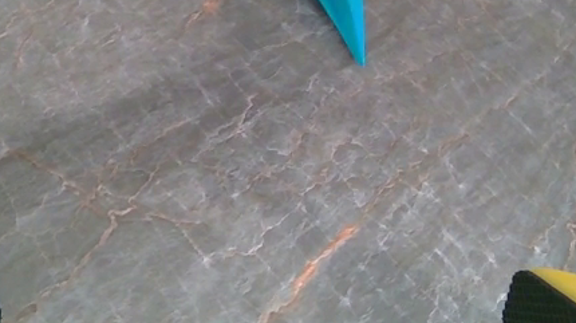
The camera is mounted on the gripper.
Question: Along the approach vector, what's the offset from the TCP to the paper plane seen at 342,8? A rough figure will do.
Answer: Roughly 271 mm.

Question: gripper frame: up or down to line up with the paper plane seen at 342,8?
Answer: Move the gripper down.

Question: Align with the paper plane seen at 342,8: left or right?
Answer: For the paper plane seen at 342,8, it's right.

